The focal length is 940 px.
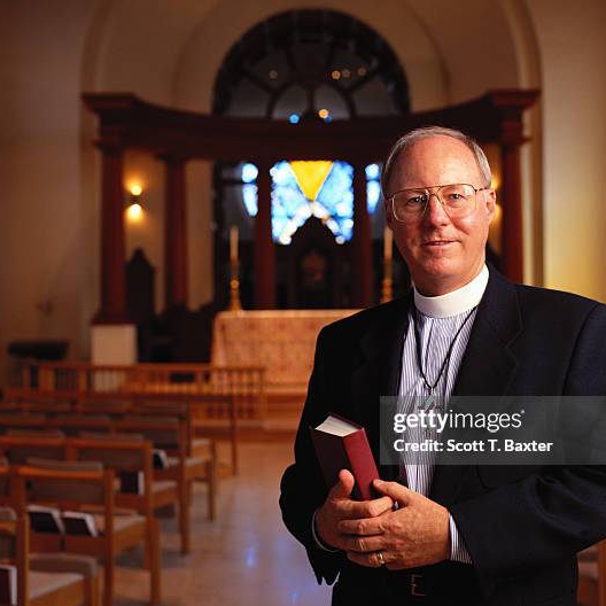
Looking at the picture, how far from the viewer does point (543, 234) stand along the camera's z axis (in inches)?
550

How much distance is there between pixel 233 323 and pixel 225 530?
21.9 feet

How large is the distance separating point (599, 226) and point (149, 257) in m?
7.23

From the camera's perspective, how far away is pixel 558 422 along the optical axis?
1.65 m

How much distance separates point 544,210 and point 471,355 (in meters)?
12.8

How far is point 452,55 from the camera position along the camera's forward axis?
53.1 feet

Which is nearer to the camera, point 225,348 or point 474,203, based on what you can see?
point 474,203

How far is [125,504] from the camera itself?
5331 millimetres

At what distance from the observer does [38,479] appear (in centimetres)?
447

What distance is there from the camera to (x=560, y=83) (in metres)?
14.1

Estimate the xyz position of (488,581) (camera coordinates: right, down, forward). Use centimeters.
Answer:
(32, 47, 159)

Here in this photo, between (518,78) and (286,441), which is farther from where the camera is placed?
(518,78)

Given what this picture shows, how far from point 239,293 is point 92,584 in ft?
43.3

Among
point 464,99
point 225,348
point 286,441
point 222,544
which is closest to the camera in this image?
point 222,544

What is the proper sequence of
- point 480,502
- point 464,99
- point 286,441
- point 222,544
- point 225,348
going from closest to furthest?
point 480,502
point 222,544
point 286,441
point 225,348
point 464,99

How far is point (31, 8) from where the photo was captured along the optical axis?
14574 mm

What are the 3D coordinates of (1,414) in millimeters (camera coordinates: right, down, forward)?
(-2278, 846, 7142)

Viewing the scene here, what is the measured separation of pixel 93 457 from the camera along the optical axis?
538cm

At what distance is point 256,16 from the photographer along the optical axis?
54.9ft

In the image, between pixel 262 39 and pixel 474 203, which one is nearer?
pixel 474 203

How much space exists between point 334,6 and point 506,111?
470cm

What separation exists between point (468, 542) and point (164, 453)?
4.94m

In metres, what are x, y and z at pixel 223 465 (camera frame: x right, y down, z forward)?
(-0.72, 1.47, 8.50)
